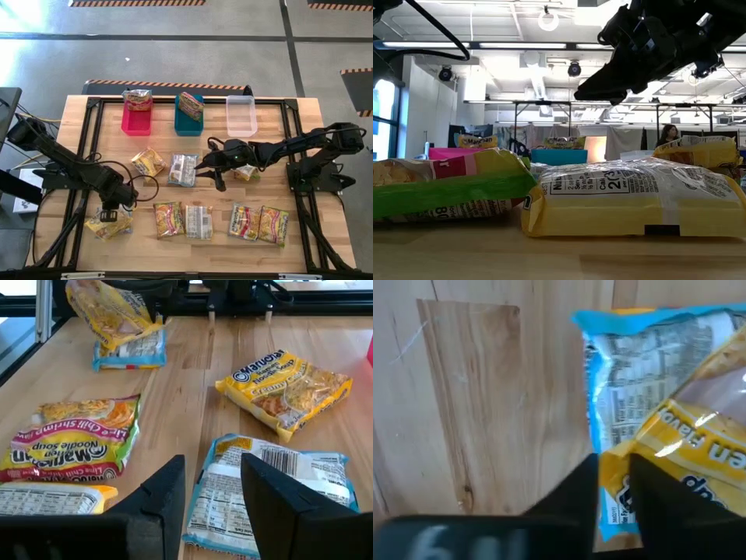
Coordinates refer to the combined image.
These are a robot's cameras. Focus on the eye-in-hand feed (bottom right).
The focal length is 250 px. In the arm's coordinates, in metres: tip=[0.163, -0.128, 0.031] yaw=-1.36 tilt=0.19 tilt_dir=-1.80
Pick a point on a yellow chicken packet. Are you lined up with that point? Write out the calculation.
Yellow chicken packet: pixel (733, 459)
Going straight down, the gripper lands at: (617, 466)
Error right in the image: about 0.043 m
Error up in the image: about 0.008 m
Image right, in the arm's axes = (cos(yaw), sin(yaw)) = (cos(-1.36), sin(-1.36)) = (0.209, -0.978)
Image up, in the arm's axes = (-sin(yaw), cos(yaw)) = (0.978, 0.209)
Move = error right * image right + error up * image up = 0.043 * (0.209, -0.978) + 0.008 * (0.978, 0.209) = (0.017, -0.040) m
Goal = tip + move = (0.163, -0.128) + (0.017, -0.040) = (0.180, -0.168) m
Length of the move = sqrt(0.017^2 + (-0.040)^2) = 0.043 m
Lined up (within 0.02 m)? 0.043 >= 0.02, so no
